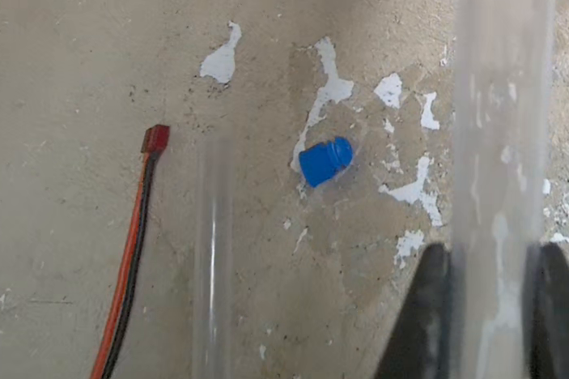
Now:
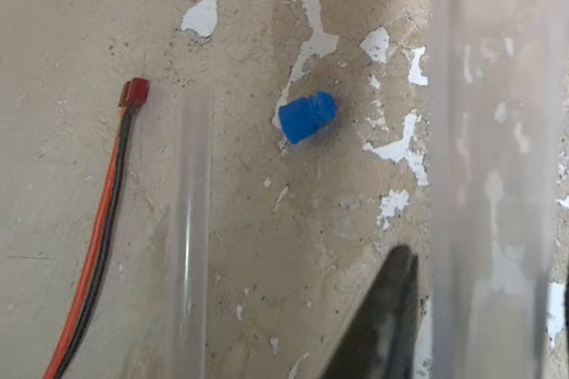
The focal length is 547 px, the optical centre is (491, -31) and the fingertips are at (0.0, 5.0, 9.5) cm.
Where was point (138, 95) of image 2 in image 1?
[160, 141]
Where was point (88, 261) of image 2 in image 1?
[117, 295]
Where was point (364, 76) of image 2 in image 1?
[379, 121]
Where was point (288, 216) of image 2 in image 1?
[308, 257]
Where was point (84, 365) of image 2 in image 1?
out of view
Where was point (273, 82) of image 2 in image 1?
[291, 127]
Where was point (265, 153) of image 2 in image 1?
[284, 196]
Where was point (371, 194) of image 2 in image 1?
[388, 235]
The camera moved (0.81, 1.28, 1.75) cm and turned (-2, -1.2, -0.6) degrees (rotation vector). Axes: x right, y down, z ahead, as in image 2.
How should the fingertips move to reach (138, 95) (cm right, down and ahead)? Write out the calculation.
Same point in image 1: (160, 141)
Lens distortion: small
Corrected for the turn = (160, 141) rotated by (2, 1.2, 0.6) degrees = (177, 115)
Shift in x = 177 - 138 = 39 px
Pixels from centre = 177 - 491 = -314 px
Depth = (focal length · move right - pixels from centre · move ahead) / shift = (547 · 0.81 - (-314) · 1.75) / 39 = (443.07 - (-549.5)) / 39 = 992.57 / 39 = 25.5 cm
Right of the camera ≈ -16.5 cm
Down from the camera ≈ 5.5 cm
From the fingertips = (right, down, depth) - fingertips = (-16.5, 5.5, 25.5) - (0.0, 5.0, 9.5) = (-16.5, 0.5, 16.0) cm
Would the fingertips close on that exact spot? no
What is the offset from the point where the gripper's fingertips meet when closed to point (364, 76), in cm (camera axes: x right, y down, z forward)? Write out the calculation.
Same point in image 1: (379, 121)
Lens distortion: small
Corrected for the turn = (379, 121) rotated by (2, 1.2, 0.6) degrees = (390, 99)
Shift in x = 390 - 364 = 26 px
Pixels from centre = 390 - 491 = -101 px
Depth = (focal length · move right - pixels from centre · move ahead) / shift = (547 · 0.81 - (-101) · 1.75) / 26 = (443.07 - (-176.75)) / 26 = 619.82 / 26 = 23.8 cm
Right of the camera ≈ -5.5 cm
Down from the camera ≈ 4.4 cm
From the fingertips = (right, down, depth) - fingertips = (-5.5, 4.4, 23.8) - (0.0, 5.0, 9.5) = (-5.5, -0.6, 14.3) cm
Would the fingertips close on that exact spot? no
